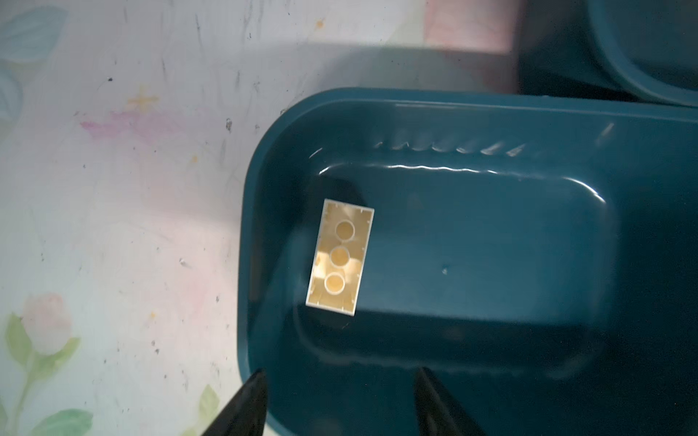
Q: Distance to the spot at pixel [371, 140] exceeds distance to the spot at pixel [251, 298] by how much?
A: roughly 0.029 metres
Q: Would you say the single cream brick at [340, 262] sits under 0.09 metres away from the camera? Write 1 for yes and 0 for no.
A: 0
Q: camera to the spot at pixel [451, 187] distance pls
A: roughly 0.168 metres
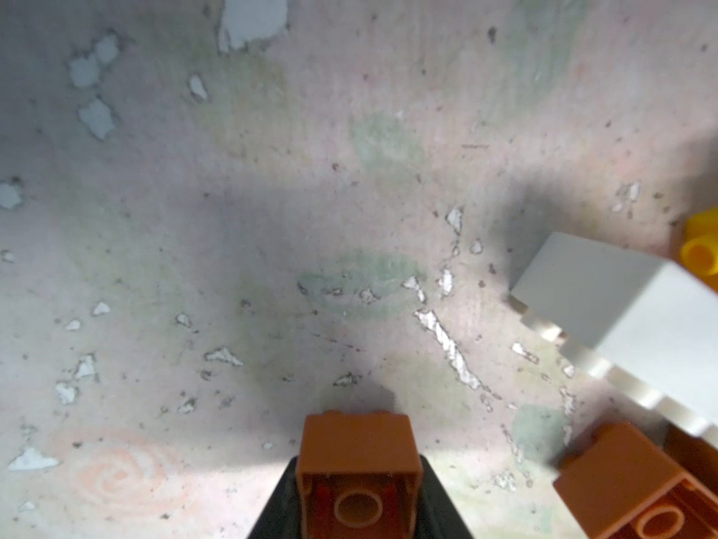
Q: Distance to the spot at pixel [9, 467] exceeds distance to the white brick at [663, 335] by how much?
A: roughly 0.036 metres
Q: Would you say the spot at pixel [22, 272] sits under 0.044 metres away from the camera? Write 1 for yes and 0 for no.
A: 0
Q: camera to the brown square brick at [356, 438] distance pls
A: roughly 0.083 metres
